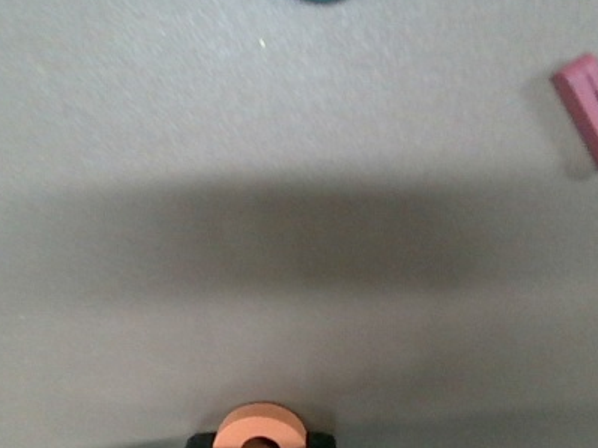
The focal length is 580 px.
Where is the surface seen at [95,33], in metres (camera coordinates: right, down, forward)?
(-0.048, -0.044, 0.137)

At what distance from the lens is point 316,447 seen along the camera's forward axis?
0.15 meters

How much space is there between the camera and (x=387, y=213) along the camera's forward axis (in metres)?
0.14

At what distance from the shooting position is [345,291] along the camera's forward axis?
0.15 metres

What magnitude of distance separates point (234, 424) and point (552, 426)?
0.09 metres

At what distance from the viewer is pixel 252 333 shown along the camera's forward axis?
0.15 metres

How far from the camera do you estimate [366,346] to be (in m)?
0.15

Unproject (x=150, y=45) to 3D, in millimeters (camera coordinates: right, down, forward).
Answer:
(-35, -42, 137)

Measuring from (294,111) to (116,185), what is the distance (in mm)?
47

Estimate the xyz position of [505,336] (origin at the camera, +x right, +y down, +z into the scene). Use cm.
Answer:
(5.4, 2.9, 15.0)

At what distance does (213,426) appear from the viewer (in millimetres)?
153

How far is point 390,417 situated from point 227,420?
0.143 ft

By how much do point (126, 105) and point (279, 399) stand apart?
0.275ft

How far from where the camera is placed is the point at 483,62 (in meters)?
0.14

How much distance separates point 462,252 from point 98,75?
3.88 inches

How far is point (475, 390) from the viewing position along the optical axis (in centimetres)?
15.2

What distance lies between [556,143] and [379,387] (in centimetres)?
7.6

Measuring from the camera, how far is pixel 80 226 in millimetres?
144
